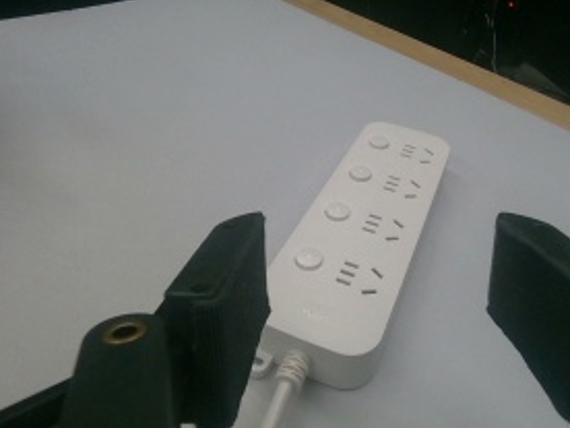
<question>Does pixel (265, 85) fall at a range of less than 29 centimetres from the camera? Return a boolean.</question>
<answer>False</answer>
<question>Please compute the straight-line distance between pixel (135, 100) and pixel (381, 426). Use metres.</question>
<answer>0.350 metres</answer>
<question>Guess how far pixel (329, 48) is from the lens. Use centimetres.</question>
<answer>53.6 centimetres</answer>
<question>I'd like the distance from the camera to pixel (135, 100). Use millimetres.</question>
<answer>426 millimetres</answer>
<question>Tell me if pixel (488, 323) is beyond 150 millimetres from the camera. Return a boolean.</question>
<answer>True</answer>
